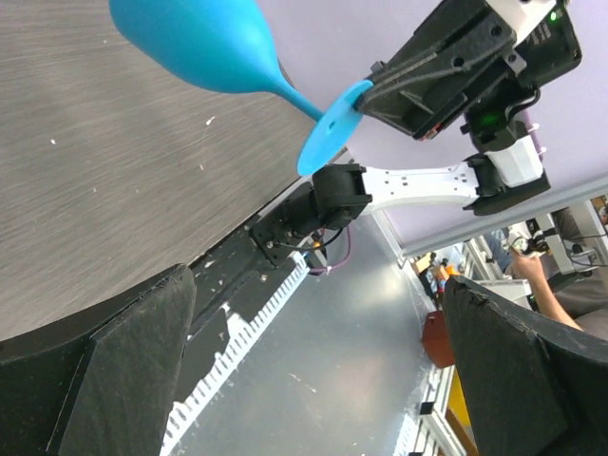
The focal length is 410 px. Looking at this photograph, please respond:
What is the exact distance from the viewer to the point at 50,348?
0.256ft

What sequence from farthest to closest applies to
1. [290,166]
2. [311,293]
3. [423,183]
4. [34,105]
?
[290,166] > [311,293] > [423,183] > [34,105]

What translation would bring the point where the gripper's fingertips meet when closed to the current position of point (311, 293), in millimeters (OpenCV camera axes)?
(7, 87, 518)

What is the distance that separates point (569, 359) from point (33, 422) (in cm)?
9.0

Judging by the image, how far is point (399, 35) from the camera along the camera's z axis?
2.470 ft

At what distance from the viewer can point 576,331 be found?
0.09 m

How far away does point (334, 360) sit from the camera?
655 millimetres

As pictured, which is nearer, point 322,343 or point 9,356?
point 9,356

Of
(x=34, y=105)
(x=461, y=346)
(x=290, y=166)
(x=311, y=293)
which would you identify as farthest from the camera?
(x=290, y=166)

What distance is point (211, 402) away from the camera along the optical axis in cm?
47.3

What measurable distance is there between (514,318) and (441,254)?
106.9 cm

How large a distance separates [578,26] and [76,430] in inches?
32.35

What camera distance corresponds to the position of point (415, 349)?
856 mm

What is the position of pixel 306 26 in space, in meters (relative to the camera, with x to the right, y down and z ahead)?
(0.006, -0.408, 0.828)

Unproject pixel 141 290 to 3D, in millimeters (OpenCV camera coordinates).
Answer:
(-45, 17, 118)

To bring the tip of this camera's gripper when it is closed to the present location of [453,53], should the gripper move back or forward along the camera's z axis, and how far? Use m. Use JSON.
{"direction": "forward", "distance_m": 0.128}

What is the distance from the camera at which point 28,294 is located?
0.38 metres

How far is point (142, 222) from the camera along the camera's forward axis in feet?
1.61

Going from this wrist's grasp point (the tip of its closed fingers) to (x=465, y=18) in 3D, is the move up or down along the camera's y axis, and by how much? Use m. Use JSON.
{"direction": "up", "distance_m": 0.165}

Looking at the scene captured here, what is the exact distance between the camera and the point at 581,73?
65.6cm

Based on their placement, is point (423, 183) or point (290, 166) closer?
point (423, 183)

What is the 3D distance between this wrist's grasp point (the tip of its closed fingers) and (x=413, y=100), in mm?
196

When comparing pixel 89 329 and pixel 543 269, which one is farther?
pixel 543 269

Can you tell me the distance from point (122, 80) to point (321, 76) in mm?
443

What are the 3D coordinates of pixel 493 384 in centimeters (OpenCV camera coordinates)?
(4.6, 3.8, 9.7)

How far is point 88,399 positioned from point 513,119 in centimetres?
44.2

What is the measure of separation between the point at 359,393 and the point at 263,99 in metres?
0.54
